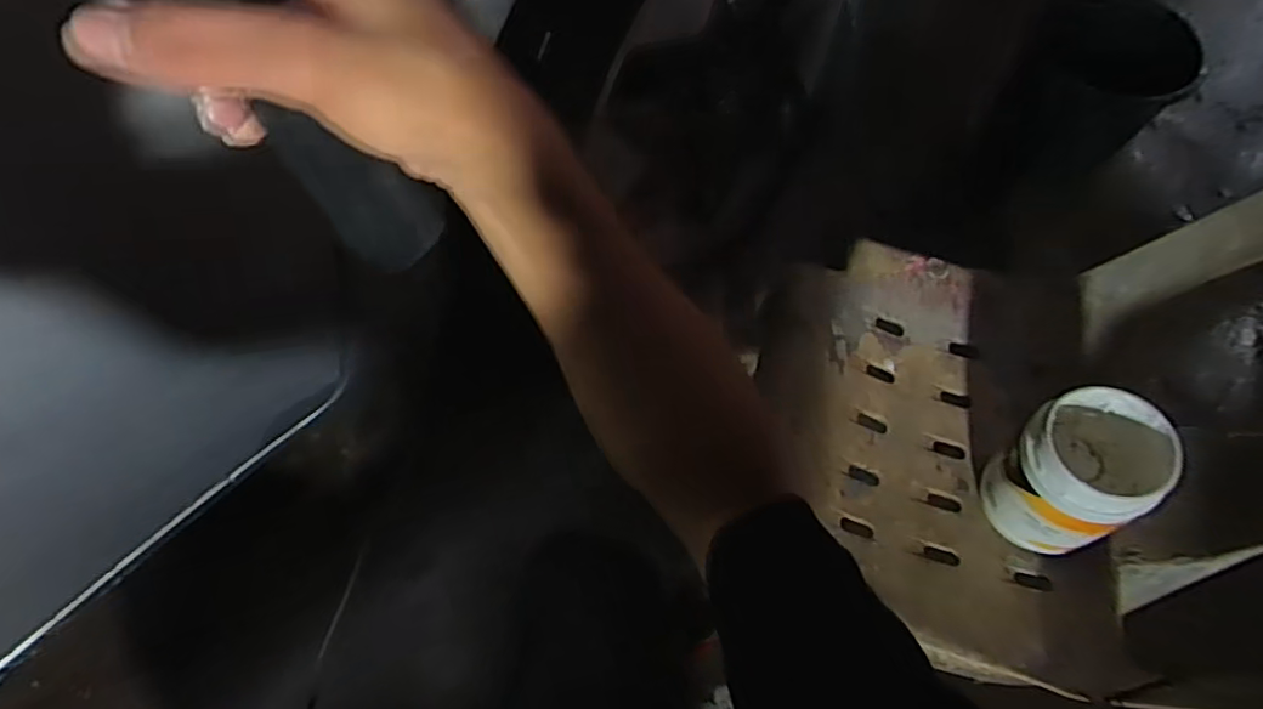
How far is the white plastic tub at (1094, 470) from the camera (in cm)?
57.6
